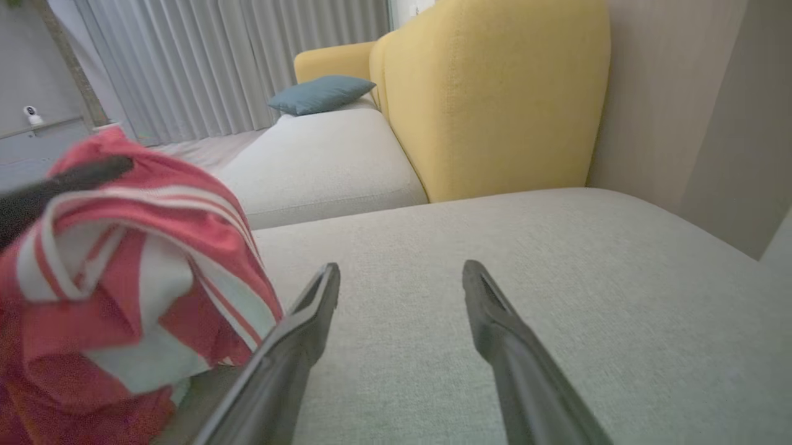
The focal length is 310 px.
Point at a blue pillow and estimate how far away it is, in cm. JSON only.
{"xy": [317, 96], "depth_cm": 155.9}
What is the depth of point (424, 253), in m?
0.340
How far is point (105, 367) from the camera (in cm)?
14.9
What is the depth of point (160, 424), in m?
0.197
